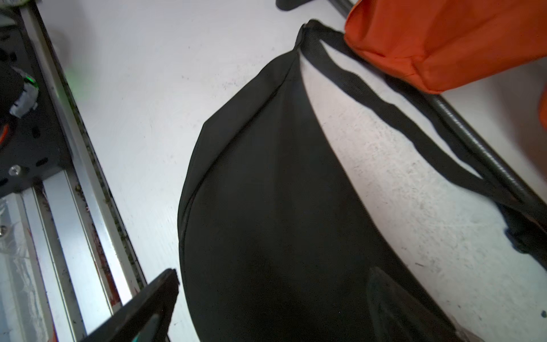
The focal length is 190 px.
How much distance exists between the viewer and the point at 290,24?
10.20 inches

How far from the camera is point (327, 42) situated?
246mm

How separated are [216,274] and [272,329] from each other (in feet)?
0.19

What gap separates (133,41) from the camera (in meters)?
0.25

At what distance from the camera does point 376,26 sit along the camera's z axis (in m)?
0.20

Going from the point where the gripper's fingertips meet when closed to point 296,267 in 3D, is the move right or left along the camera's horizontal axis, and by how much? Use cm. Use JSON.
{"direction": "right", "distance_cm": 2.0}

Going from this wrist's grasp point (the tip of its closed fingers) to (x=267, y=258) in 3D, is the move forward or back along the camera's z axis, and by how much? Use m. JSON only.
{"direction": "forward", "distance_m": 0.069}

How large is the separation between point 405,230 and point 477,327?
84mm

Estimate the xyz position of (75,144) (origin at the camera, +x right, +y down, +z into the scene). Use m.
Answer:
(-0.207, -0.024, 0.203)

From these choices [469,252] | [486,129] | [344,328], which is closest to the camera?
[344,328]

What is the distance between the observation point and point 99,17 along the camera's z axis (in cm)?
25.9

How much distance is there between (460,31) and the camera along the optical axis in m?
0.15

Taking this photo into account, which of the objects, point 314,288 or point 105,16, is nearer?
point 314,288

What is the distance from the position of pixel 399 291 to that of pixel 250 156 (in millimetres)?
146

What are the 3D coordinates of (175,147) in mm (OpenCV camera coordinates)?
(-103, -21, 204)

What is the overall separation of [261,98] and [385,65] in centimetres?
13.6

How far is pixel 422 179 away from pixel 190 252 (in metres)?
0.23

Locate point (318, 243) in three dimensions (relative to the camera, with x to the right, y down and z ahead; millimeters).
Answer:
(41, 61, 169)

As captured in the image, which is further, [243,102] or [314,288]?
[243,102]

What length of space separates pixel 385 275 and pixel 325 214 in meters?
0.09

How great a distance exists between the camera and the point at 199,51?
0.24m

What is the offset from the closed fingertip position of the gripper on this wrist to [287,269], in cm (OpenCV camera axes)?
(1.2, 2.8, 6.6)

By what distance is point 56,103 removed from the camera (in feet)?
0.71

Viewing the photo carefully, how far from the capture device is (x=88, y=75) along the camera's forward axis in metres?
0.23

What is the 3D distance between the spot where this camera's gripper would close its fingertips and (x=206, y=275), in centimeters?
9.2

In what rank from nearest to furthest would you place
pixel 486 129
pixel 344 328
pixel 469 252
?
pixel 344 328
pixel 469 252
pixel 486 129

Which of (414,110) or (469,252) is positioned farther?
(414,110)
